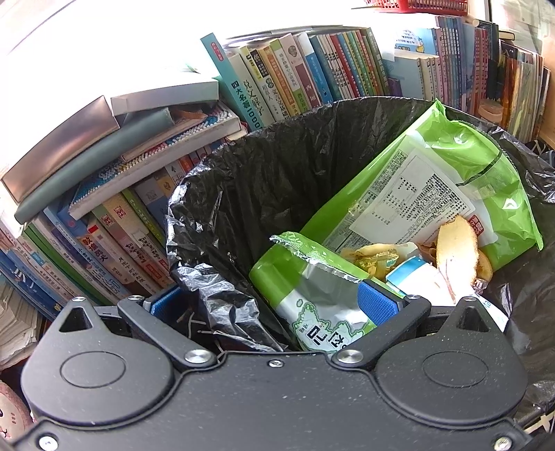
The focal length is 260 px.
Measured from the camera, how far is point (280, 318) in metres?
0.20

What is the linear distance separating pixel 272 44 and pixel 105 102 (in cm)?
18.0

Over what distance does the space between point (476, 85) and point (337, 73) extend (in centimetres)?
31.8

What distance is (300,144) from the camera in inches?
9.26

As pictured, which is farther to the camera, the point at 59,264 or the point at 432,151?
the point at 59,264

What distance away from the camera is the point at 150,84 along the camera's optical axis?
19.7cm

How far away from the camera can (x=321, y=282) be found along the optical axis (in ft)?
0.63

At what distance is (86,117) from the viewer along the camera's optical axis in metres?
0.18

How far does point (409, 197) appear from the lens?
21.1cm

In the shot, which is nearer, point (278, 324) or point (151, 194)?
point (278, 324)

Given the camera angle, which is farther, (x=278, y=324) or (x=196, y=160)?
(x=196, y=160)

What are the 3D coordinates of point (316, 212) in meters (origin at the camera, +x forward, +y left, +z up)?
(0.253, -0.040, 0.006)

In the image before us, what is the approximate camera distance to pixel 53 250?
0.21 meters

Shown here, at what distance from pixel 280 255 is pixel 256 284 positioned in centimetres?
3.4

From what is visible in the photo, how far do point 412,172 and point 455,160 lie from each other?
0.136ft

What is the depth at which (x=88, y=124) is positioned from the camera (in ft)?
0.60

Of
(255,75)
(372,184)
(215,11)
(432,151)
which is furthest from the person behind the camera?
(215,11)

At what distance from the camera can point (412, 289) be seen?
6.94 inches

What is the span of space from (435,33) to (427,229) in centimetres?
27.3

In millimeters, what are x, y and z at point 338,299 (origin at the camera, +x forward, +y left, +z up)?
(187, -48, -62)

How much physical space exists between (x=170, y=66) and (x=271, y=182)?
0.976ft

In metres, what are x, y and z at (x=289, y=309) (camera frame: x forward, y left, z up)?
(0.200, -0.011, -0.073)

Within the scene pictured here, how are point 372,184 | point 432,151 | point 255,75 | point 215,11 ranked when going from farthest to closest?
1. point 215,11
2. point 255,75
3. point 372,184
4. point 432,151
